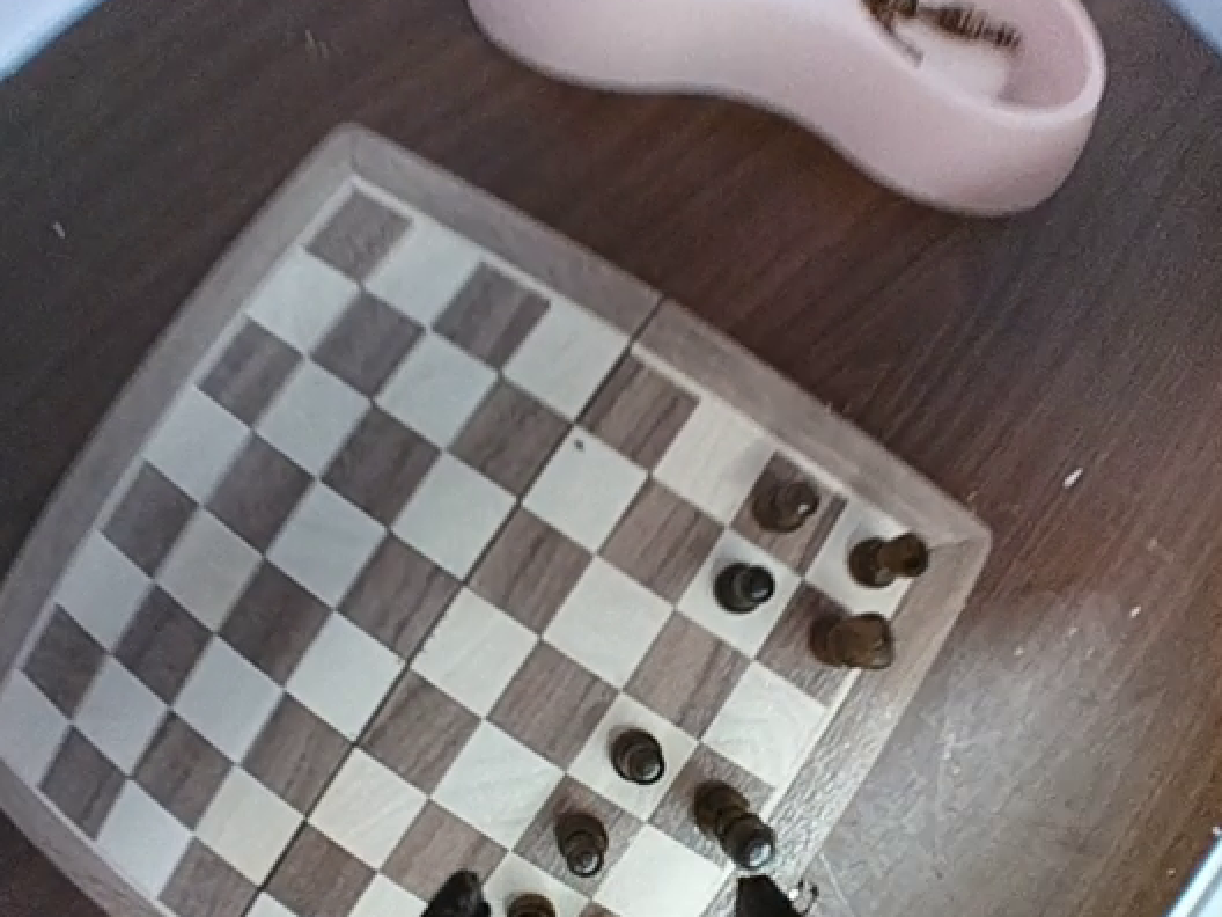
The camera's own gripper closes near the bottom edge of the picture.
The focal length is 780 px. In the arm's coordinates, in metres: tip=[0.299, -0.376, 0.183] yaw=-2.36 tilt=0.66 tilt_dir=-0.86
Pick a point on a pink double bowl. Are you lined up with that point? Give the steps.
Pink double bowl: pixel (966, 126)
Where the gripper would land, going straight down: (588, 783)
Error right in the image: about 0.146 m
Error up in the image: about 0.235 m
Image right, in the arm's axes = (cos(yaw), sin(yaw)) = (cos(-2.36), sin(-2.36)) = (-0.710, -0.704)
Image up, in the arm's axes = (-sin(yaw), cos(yaw)) = (0.704, -0.710)
Move = error right * image right + error up * image up = 0.146 * (-0.710, -0.704) + 0.235 * (0.704, -0.710) = (0.062, -0.270) m
Goal = tip + move = (0.299, -0.376) + (0.062, -0.270) = (0.361, -0.646) m
Distance to move = sqrt(0.062^2 + (-0.270)^2) = 0.277 m
Lined up (within 0.02 m)? 0.277 >= 0.02, so no
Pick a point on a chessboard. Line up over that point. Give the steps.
Chessboard: pixel (334, 624)
Where the gripper would land, going straight down: (588, 783)
Error right in the image: about -0.080 m
Error up in the image: about 0.047 m
Image right, in the arm's axes = (cos(yaw), sin(yaw)) = (cos(-2.36), sin(-2.36)) = (-0.710, -0.704)
Image up, in the arm's axes = (-sin(yaw), cos(yaw)) = (0.704, -0.710)
Move = error right * image right + error up * image up = -0.080 * (-0.710, -0.704) + 0.047 * (0.704, -0.710) = (0.090, 0.023) m
Goal = tip + move = (0.299, -0.376) + (0.090, 0.023) = (0.389, -0.353) m
Distance to move = sqrt(0.090^2 + 0.023^2) = 0.093 m
Lined up to begin with (within 0.02 m)? 0.093 >= 0.02, so no
